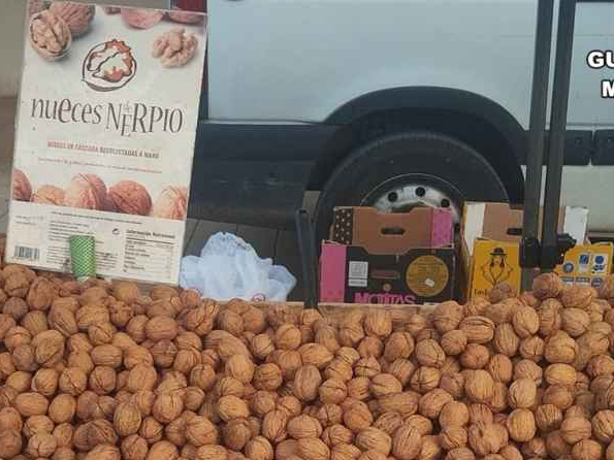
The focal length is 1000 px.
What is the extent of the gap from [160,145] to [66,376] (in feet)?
2.17

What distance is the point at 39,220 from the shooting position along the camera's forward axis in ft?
8.00

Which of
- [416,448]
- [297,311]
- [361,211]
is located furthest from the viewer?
[361,211]

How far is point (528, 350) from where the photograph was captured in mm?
2126

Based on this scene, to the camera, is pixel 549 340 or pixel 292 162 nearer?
pixel 549 340

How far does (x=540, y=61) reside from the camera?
2.70m

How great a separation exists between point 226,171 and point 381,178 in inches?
26.9

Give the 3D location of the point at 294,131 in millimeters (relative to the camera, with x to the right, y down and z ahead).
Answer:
(-58, -430, 4437)

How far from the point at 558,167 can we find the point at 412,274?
4.26 ft

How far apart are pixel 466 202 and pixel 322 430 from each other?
2209 mm

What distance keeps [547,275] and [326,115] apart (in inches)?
89.9

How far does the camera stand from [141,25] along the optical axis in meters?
2.43

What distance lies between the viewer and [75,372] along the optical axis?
6.71ft

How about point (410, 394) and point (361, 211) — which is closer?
point (410, 394)

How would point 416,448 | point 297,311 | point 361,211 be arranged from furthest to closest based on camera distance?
1. point 361,211
2. point 297,311
3. point 416,448

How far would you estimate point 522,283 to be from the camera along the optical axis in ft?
8.90

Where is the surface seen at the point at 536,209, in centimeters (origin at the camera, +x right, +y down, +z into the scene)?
(60, -5, 271)

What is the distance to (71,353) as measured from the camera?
2.10m

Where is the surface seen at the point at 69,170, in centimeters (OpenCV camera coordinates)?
(-59, -15, 245)

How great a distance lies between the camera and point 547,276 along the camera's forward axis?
2.28m

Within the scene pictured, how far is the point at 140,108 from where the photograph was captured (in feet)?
7.97

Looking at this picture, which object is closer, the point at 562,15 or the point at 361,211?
the point at 562,15

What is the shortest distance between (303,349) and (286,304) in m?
0.39
